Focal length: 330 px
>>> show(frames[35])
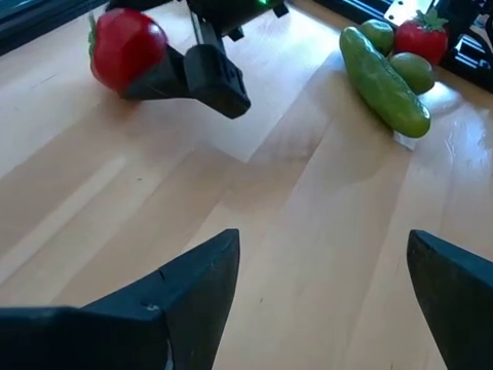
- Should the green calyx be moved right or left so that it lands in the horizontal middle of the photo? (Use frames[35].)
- left
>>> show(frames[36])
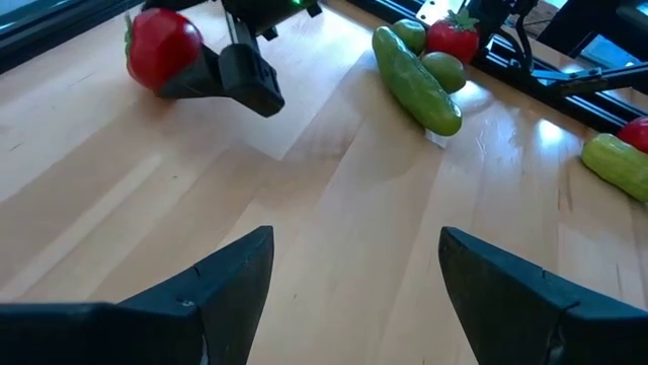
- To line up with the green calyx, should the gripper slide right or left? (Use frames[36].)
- right
